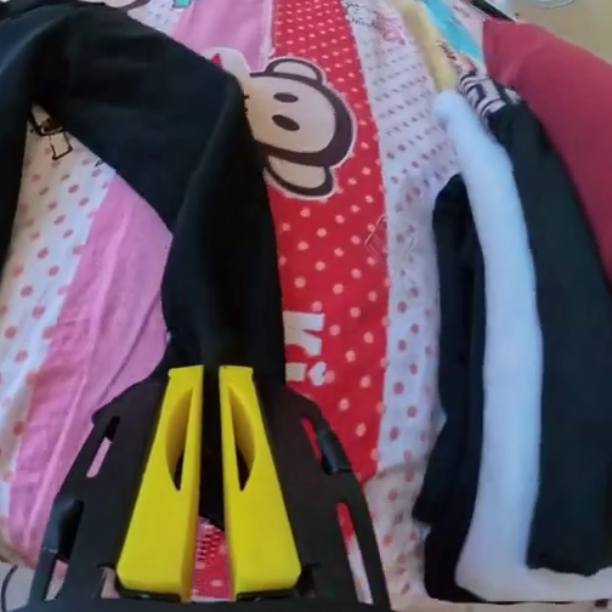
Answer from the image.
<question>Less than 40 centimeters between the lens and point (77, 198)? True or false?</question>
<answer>true</answer>
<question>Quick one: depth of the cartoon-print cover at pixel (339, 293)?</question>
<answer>26.4 centimeters</answer>
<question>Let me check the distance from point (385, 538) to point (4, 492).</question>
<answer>27.8 centimeters</answer>
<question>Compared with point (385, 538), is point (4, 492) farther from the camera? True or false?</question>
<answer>false</answer>
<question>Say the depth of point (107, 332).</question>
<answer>19.4 centimeters</answer>
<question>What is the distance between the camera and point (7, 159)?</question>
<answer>20.8 centimeters</answer>
